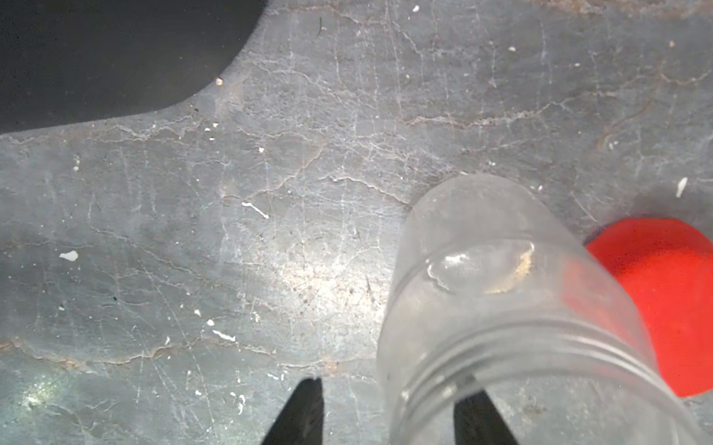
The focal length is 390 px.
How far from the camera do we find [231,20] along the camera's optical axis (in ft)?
0.528

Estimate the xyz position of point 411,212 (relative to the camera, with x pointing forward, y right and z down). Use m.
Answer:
(0.194, 0.028, -0.006)

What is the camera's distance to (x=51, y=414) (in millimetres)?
279

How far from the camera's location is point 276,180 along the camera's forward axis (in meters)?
0.204

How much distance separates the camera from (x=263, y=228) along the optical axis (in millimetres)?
213

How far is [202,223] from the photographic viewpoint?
219 millimetres

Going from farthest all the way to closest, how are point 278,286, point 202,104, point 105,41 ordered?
point 278,286
point 202,104
point 105,41

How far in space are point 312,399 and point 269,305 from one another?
0.140 metres

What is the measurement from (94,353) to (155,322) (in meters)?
0.048

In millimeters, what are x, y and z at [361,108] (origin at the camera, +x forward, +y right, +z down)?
(184, 3, -52)

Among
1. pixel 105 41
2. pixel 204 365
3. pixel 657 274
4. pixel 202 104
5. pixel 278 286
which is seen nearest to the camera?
pixel 105 41

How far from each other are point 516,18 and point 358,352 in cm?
17.7

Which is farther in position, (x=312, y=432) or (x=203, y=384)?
(x=203, y=384)

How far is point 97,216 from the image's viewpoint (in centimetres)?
23.0

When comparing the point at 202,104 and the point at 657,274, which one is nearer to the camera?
the point at 657,274

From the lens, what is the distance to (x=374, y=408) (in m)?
0.232

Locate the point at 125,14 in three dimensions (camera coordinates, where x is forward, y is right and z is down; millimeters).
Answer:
(111, -65, -56)

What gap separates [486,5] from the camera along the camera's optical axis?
16.0cm

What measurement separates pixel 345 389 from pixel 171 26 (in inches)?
7.40

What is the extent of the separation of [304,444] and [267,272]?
0.477ft

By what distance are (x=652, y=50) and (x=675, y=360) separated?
124 millimetres

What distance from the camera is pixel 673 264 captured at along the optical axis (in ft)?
0.492

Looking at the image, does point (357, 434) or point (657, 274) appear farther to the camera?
point (357, 434)
